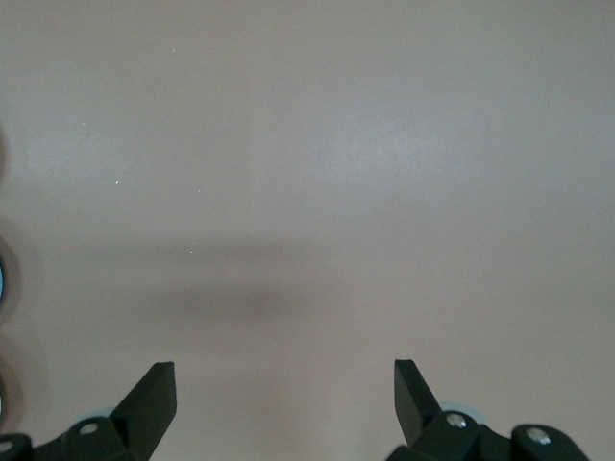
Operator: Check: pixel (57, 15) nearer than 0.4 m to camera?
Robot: No
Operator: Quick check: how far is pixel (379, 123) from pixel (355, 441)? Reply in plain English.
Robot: Around 0.520 m, point to point.
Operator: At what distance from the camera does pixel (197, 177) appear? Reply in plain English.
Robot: Approximately 0.577 m.
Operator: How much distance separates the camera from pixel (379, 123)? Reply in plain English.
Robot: About 0.558 m from the camera.
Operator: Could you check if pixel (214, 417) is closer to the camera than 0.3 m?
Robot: No
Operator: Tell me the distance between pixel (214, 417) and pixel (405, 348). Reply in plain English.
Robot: 0.340 m
